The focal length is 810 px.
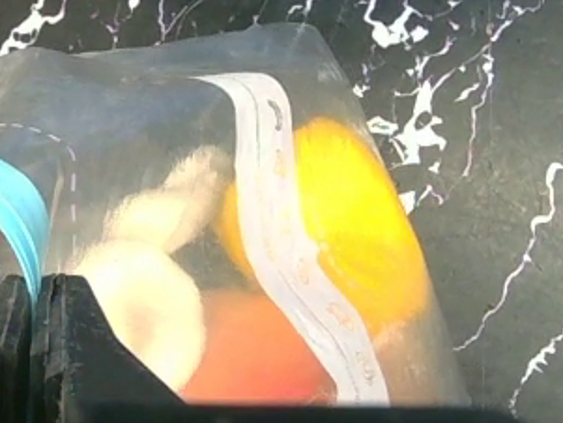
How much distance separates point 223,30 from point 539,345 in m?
0.207

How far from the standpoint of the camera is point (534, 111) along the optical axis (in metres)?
0.393

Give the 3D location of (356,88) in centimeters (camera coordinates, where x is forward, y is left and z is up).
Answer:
(40.8, -3.3, 5.9)

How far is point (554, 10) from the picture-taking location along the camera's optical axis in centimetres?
39.5

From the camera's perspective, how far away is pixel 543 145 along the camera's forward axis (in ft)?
1.283

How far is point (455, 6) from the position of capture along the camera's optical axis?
0.403m

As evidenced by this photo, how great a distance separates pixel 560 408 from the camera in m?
0.381

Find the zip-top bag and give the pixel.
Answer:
[129, 141]

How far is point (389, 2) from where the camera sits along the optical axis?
0.408m

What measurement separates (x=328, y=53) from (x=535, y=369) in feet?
0.553

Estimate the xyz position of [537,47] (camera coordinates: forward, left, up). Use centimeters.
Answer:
(39.5, -10.9, 7.3)

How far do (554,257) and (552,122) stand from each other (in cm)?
5.9

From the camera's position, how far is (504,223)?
1.283 ft

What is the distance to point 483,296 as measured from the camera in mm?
390
